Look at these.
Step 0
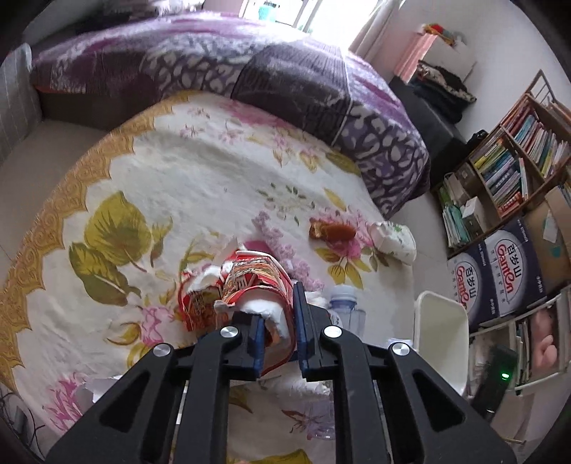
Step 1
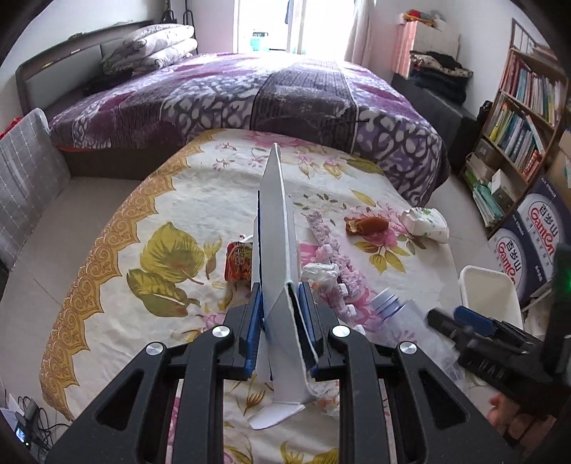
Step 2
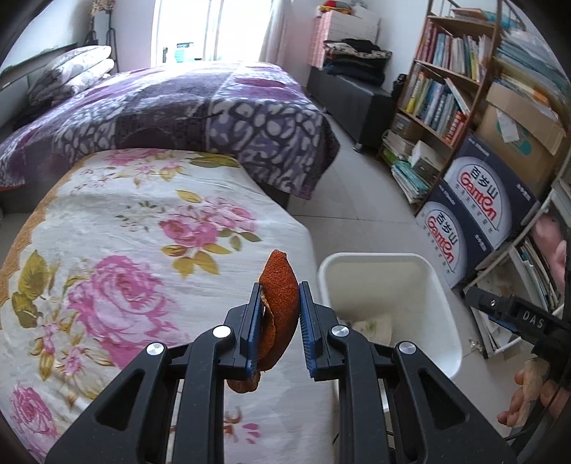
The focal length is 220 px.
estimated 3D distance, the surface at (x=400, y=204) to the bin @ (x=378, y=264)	73.0 centimetres
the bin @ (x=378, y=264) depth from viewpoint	32.0 centimetres
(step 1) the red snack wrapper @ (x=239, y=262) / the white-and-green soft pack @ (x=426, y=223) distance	29.8 centimetres
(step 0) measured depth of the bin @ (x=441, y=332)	39.8 centimetres
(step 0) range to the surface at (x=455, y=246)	81.6 centimetres
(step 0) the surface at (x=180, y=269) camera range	22.5 centimetres
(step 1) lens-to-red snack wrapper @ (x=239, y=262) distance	23.5 centimetres
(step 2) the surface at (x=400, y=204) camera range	90.2 centimetres
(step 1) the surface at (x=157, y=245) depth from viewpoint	28.4 centimetres
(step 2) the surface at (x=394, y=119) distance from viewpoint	94.1 centimetres
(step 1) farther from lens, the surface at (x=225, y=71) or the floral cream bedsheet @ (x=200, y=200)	The surface at (x=225, y=71)
